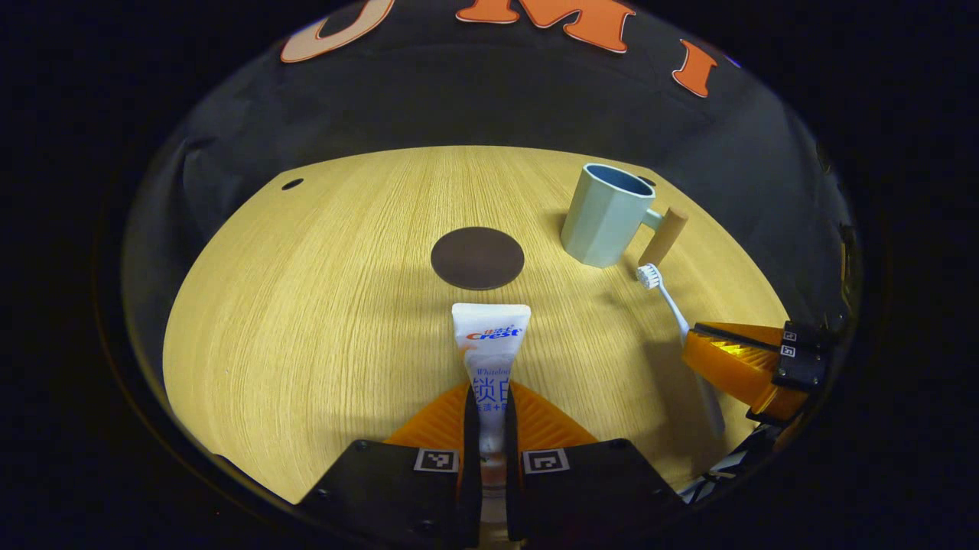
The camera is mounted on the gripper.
Question: Not the length, the width: how wide is the coaster, in centimeters? Answer in a sentence.
Answer: The span of the coaster from edge to edge is 8.8 centimeters.

Question: The toothpaste near (489, 359) to the coaster near (477, 257), how far, in centimeters? Answer in a sentence.
Answer: The toothpaste and the coaster sit about 12.1 centimeters from each other.

Question: Tell me how far into the scene the toothpaste sits, measured from the camera. Use centimeters. Answer in a sentence.
Answer: From the viewpoint of this photo, the toothpaste is 13.3 centimeters away.

